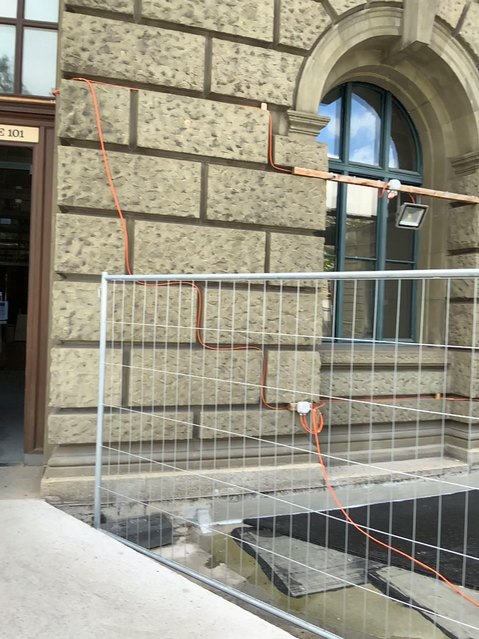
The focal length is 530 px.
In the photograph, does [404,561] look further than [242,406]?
No

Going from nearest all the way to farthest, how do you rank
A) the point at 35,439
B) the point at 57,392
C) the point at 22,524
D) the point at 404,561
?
the point at 22,524
the point at 404,561
the point at 57,392
the point at 35,439

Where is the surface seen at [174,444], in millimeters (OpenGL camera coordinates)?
(-531, -1020, -4289)

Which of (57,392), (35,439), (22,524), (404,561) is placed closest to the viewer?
(22,524)

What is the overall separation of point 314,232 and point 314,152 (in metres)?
0.71

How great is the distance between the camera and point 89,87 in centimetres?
405

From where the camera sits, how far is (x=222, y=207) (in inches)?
173

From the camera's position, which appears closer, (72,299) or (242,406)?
(72,299)

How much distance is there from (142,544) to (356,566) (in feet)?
4.98

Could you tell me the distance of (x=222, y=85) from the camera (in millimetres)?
4375

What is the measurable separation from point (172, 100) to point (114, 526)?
130 inches

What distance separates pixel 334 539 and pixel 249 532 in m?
0.65

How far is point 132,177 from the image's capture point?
416 centimetres

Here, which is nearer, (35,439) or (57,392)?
(57,392)

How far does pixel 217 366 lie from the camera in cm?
438

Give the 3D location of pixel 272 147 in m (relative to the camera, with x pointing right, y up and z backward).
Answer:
(0.27, 1.45, -4.52)

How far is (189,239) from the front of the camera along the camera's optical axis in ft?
14.2

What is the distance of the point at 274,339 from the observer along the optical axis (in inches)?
179

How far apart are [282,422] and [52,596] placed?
234 cm

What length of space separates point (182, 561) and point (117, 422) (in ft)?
3.71

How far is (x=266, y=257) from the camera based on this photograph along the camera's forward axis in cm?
452

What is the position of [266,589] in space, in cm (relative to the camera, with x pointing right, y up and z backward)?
(17, -172, -338)

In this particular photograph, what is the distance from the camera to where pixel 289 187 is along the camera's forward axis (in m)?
4.58
